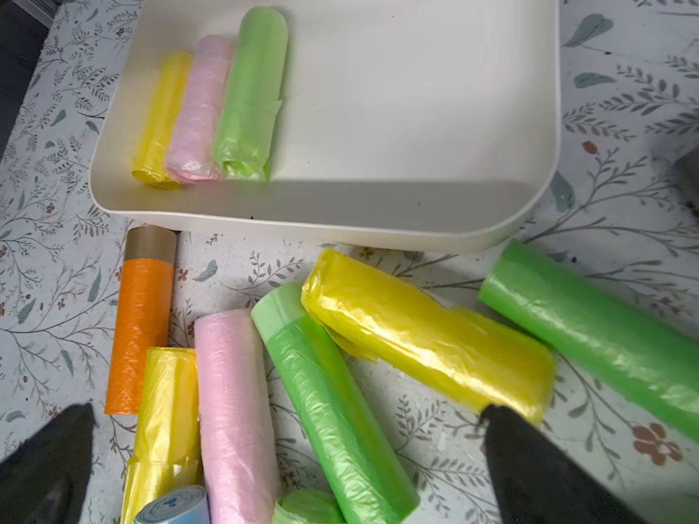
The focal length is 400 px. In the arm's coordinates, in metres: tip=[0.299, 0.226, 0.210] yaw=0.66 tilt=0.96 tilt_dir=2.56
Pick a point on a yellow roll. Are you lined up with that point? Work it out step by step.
Yellow roll: at (429, 346)
Where the gripper would land if it went straight down: (420, 408)
Offset right in the picture ≈ 0.015 m
Offset up in the picture ≈ 0.031 m
Picture right, in the arm's axes = (cos(yaw), sin(yaw)) = (cos(0.66), sin(0.66)) = (0.790, 0.613)
Picture up, in the arm's axes = (-sin(yaw), cos(yaw)) = (-0.613, 0.790)
Move = offset right × picture right + offset up × picture up = 0.015 × (0.790, 0.613) + 0.031 × (-0.613, 0.790) = (-0.007, 0.034) m
Goal = tip + move = (0.299, 0.226) + (-0.007, 0.034) = (0.292, 0.260) m
Length of the move = √((-0.007)² + 0.034²) = 0.035 m
Lined up (within 0.02 m)? 0.035 ≥ 0.02, so no
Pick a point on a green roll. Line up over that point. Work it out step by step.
Green roll: at (251, 95)
Where the gripper would land if it went straight down: (420, 408)
Offset right in the picture ≈ -0.107 m
Offset up in the picture ≈ 0.227 m
Picture right, in the arm's axes = (cos(yaw), sin(yaw)) = (cos(0.66), sin(0.66)) = (0.790, 0.613)
Picture up, in the arm's axes = (-sin(yaw), cos(yaw)) = (-0.613, 0.790)
Move = offset right × picture right + offset up × picture up = -0.107 × (0.790, 0.613) + 0.227 × (-0.613, 0.790) = (-0.224, 0.114) m
Goal = tip + move = (0.299, 0.226) + (-0.224, 0.114) = (0.075, 0.340) m
Length of the move = √((-0.224)² + 0.114²) = 0.251 m
Lined up before moving (within 0.02 m)? 0.251 ≥ 0.02, so no
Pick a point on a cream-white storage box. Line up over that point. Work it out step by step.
Cream-white storage box: at (416, 40)
Where the gripper would land if it went straight down: (420, 408)
Offset right in the picture ≈ 0.031 m
Offset up in the picture ≈ 0.268 m
Picture right, in the arm's axes = (cos(yaw), sin(yaw)) = (cos(0.66), sin(0.66)) = (0.790, 0.613)
Picture up, in the arm's axes = (-sin(yaw), cos(yaw)) = (-0.613, 0.790)
Move = offset right × picture right + offset up × picture up = 0.031 × (0.790, 0.613) + 0.268 × (-0.613, 0.790) = (-0.140, 0.231) m
Goal = tip + move = (0.299, 0.226) + (-0.140, 0.231) = (0.159, 0.457) m
Length of the move = √((-0.140)² + 0.231²) = 0.270 m
Lined up before moving (within 0.02 m)? 0.270 ≥ 0.02, so no
